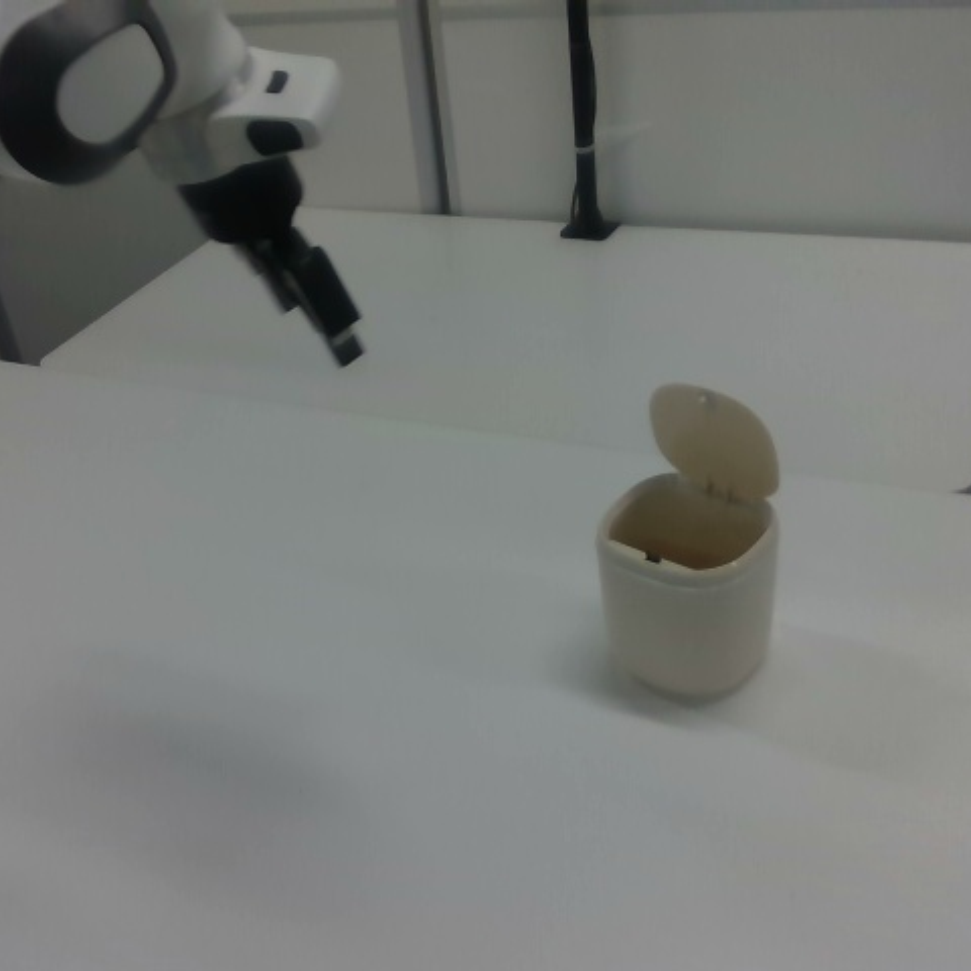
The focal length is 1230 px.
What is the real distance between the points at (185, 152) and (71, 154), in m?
0.101
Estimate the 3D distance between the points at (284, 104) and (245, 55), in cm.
4.3
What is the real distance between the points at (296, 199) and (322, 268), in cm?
5.0
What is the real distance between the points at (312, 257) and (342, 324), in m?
0.052
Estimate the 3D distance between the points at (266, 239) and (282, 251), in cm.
1.5
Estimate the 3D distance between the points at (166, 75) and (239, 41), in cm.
7.5
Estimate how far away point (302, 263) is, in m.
0.781
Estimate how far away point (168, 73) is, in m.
0.675
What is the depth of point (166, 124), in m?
0.719
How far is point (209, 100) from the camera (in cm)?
71.4
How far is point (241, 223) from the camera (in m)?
0.780
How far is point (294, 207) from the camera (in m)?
0.794
